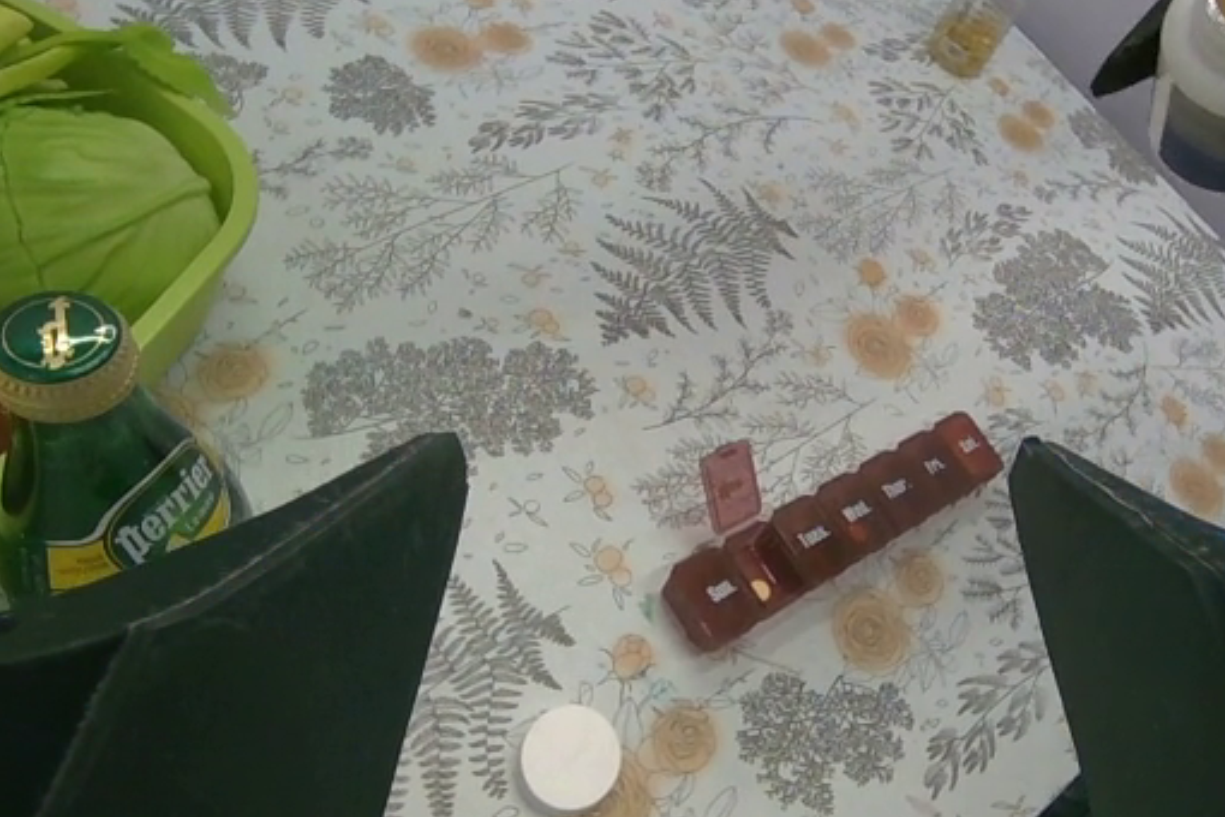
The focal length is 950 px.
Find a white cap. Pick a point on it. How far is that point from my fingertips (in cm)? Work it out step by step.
Where the fingertips would meet: pixel (738, 461), depth ≈ 14.9 cm
White cap: pixel (570, 748), depth ≈ 35.8 cm
Forward = object depth - fingertip depth = 35.8 - 14.9 = 20.9 cm
Right of the fingertips ≈ -6.6 cm
Down from the fingertips ≈ 13.5 cm
Distance = √(forward² + right² + down²) = √(20.9² + (-6.6)² + 13.5²) = 25.7 cm
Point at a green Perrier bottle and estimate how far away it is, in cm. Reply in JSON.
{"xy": [111, 484], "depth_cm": 23.4}
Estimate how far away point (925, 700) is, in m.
0.433
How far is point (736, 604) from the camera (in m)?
0.402
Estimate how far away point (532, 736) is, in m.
0.357
